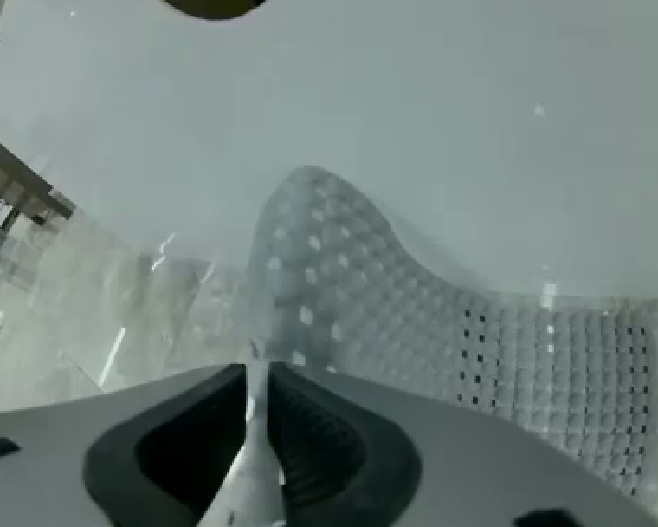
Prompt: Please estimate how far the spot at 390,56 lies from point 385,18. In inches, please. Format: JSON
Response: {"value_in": 1.0}

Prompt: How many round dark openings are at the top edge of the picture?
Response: One.

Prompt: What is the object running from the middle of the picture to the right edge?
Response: It is a pale, bendy-looking sheet or mat with a grid of bumps and small holes.

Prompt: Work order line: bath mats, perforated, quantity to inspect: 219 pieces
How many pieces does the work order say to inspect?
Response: 219 pieces.

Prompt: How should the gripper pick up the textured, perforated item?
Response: Pinch its raised, folded part gently and lift slowly so it can peel away from the smooth surface.

